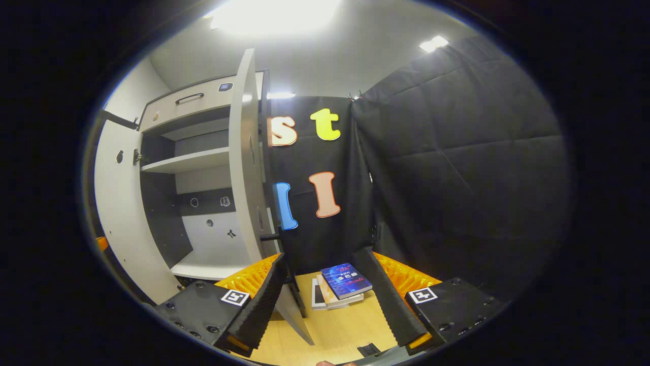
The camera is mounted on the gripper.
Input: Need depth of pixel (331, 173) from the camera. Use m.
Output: 1.070 metres from the camera.
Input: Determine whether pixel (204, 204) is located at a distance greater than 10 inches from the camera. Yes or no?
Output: Yes
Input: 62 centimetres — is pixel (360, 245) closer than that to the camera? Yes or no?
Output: No
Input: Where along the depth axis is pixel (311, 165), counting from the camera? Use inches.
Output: Maybe 40.5 inches.
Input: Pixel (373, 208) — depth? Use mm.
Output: I'd estimate 1064 millimetres.
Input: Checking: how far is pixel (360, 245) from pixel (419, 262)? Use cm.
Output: Straight line: 44.9 centimetres.
